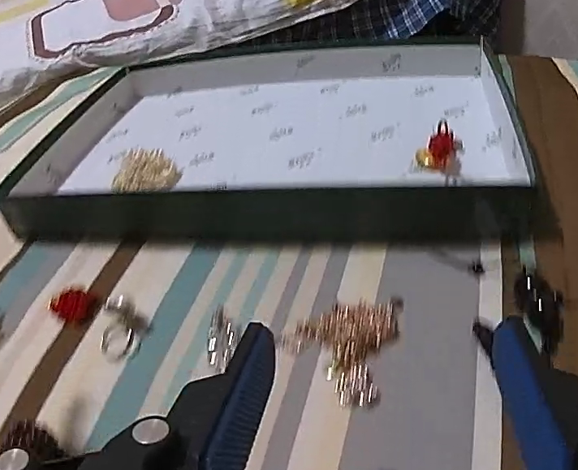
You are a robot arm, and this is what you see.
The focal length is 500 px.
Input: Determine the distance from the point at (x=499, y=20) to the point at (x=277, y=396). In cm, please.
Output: 105.6 centimetres
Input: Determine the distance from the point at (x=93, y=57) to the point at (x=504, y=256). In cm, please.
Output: 64.6 centimetres
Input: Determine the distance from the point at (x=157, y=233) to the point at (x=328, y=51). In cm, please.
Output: 22.0 centimetres
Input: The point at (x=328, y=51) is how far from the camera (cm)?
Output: 39.6 centimetres
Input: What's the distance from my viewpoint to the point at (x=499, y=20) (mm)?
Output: 966 millimetres
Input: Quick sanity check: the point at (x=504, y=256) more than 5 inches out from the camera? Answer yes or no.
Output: Yes
